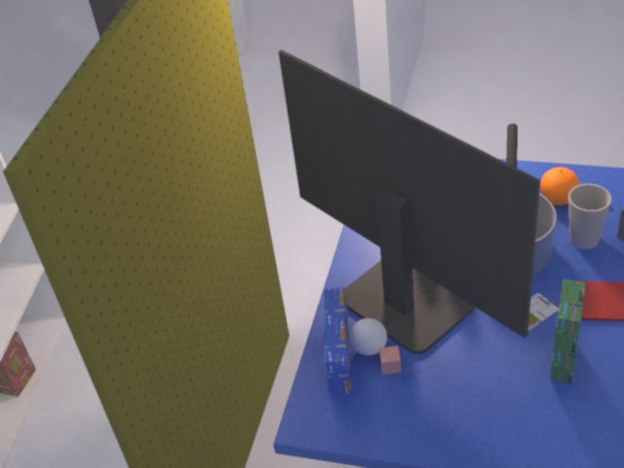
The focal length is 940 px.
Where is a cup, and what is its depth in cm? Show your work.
Position in the image: (587, 214)
Edges: (589, 184), (589, 248)
Apparent size = 248 − 184 = 64 px
True size ≈ 12.4 cm
Depth = focal length × true size / apparent size = 940 × 12.4 / 64 = 182.1 cm
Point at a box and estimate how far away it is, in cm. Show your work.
Position in the image: (567, 331)
Edges: (560, 381), (574, 281)
Apparent size = √((574 − 560)² + (381 − 281)²) = 101 px
True size ≈ 18.0 cm
Depth = focal length × true size / apparent size = 940 × 18.0 / 101 = 167.5 cm
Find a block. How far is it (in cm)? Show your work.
Position in the image: (390, 360)
Edges: (388, 348), (392, 373)
Apparent size = √((392 − 388)² + (373 − 348)²) = 25 px
True size ≈ 4.5 cm
Depth = focal length × true size / apparent size = 940 × 4.5 / 25 = 169.2 cm
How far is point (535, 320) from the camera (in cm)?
173.7
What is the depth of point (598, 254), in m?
1.841
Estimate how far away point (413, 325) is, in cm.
174.7
